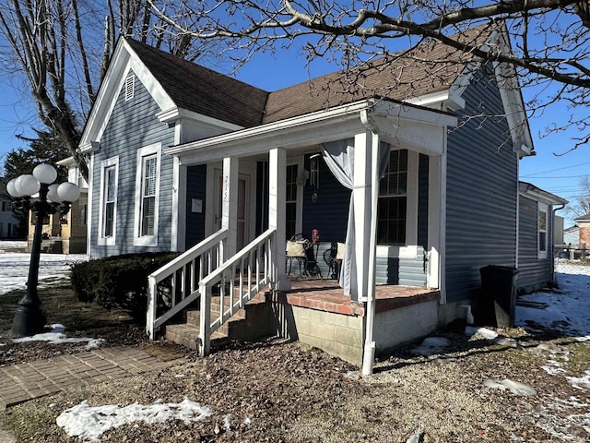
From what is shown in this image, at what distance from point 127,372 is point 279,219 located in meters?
2.78

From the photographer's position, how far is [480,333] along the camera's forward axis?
6051mm

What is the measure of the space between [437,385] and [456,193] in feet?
12.1

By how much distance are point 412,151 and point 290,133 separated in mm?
2201

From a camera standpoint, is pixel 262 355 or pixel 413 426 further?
pixel 262 355

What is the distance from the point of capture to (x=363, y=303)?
15.5ft

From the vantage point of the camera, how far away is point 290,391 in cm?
385

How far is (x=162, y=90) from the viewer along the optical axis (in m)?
8.43

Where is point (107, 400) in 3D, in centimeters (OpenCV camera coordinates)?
(-165, 157, 358)

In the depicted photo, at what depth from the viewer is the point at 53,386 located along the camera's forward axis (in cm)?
392

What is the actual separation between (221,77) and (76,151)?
5.13 m

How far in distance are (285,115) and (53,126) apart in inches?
339

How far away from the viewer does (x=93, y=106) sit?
35.0 feet

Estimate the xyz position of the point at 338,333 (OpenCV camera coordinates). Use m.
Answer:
(0.53, 1.36, 4.94)

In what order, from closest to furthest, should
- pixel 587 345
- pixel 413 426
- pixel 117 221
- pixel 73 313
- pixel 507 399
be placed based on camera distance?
1. pixel 413 426
2. pixel 507 399
3. pixel 587 345
4. pixel 73 313
5. pixel 117 221

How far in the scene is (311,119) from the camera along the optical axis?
516cm

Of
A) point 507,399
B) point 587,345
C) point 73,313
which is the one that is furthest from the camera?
point 73,313

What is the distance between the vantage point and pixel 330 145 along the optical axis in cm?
555

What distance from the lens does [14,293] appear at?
8.99 m

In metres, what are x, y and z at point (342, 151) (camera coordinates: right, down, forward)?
(0.62, -0.92, 5.37)

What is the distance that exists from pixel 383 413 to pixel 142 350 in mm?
3113

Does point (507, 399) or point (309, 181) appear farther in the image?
point (309, 181)

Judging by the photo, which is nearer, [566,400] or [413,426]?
[413,426]
